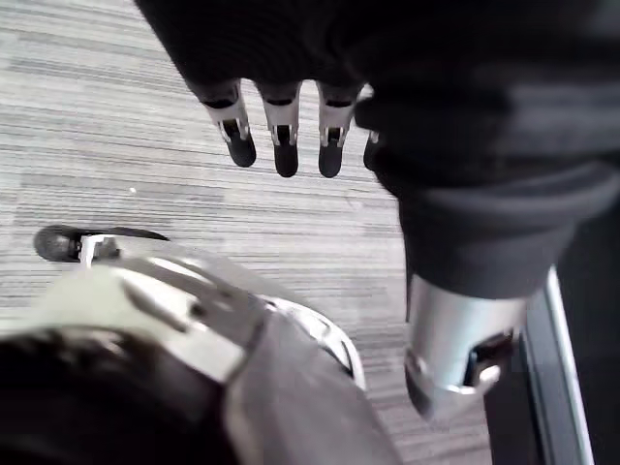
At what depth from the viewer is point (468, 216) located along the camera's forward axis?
0.201ft

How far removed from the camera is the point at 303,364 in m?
0.18

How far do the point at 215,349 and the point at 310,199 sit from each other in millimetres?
496

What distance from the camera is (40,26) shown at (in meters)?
0.56

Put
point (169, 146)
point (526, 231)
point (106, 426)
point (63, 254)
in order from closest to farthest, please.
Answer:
point (526, 231) → point (106, 426) → point (63, 254) → point (169, 146)

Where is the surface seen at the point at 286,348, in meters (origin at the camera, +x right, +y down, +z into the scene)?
(-0.020, 0.067, 0.183)

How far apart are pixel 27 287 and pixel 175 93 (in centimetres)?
43.4

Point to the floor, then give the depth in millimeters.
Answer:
[117, 145], 546 millimeters

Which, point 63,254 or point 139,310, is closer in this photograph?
point 139,310

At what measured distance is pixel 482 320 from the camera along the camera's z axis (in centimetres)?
7.4

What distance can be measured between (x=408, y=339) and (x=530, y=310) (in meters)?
0.59

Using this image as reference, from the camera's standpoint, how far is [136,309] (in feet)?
0.57

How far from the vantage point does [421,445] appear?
55.2 cm

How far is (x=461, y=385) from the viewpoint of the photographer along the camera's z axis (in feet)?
0.29

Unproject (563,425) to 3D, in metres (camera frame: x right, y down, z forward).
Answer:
(0.411, 0.311, 0.489)

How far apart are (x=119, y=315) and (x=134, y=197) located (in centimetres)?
44.1

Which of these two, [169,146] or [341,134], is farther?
[169,146]

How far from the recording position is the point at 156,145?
0.57 meters
